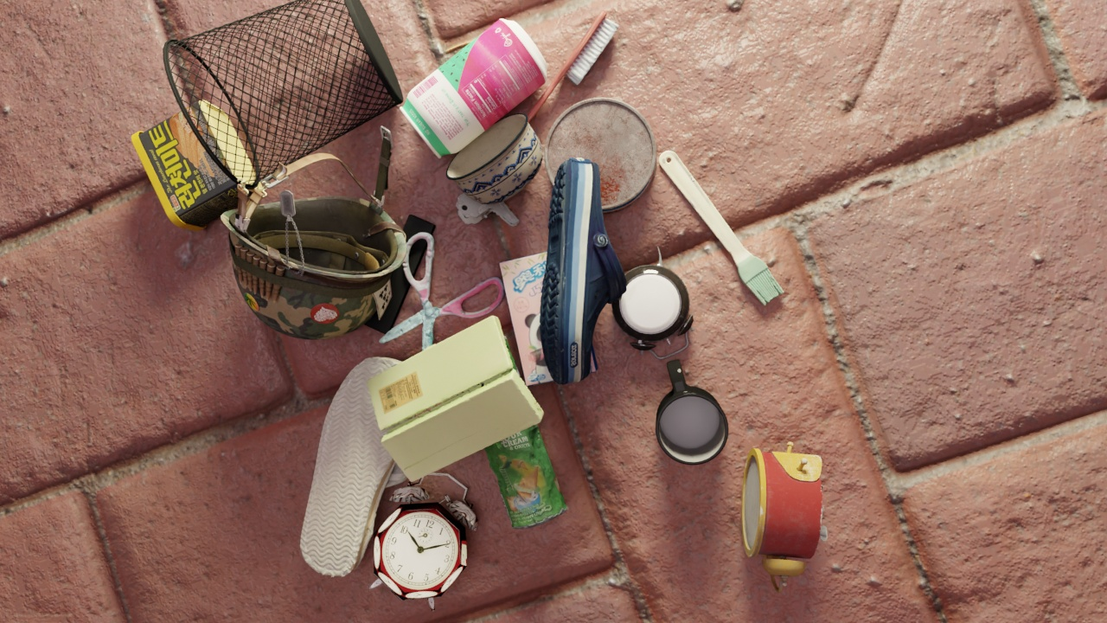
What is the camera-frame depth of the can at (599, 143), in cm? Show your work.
Opposite edges: (603, 97), (604, 212)
True span across the view ~ 13.5 cm
Apparent span = sqrt((604 - 603)**2 + (212 - 97)**2) = 115 px
Focal length ~ 790 px
Depth = focal length * true span / apparent span = 790 * 13.5 / 115 = 92.7 cm
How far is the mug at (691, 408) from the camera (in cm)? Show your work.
Opposite edges: (679, 360), (679, 462)
True span across the view ~ 11.6 cm
Apparent span = 462 - 360 = 102 px
Depth = focal length * true span / apparent span = 790 * 11.6 / 102 = 89.8 cm
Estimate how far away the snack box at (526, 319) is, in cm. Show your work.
Opposite edges: (522, 257), (529, 385)
True span across the view ~ 15.4 cm
Apparent span = sqrt((529 - 522)**2 + (385 - 257)**2) = 128 px
Depth = focal length * true span / apparent span = 790 * 15.4 / 128 = 95.0 cm
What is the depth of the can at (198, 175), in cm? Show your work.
Opposite edges: (172, 115), (220, 214)
True span across the view ~ 13.7 cm
Apparent span = sqrt((220 - 172)**2 + (214 - 115)**2) = 110 px
Depth = focal length * true span / apparent span = 790 * 13.7 / 110 = 98.4 cm
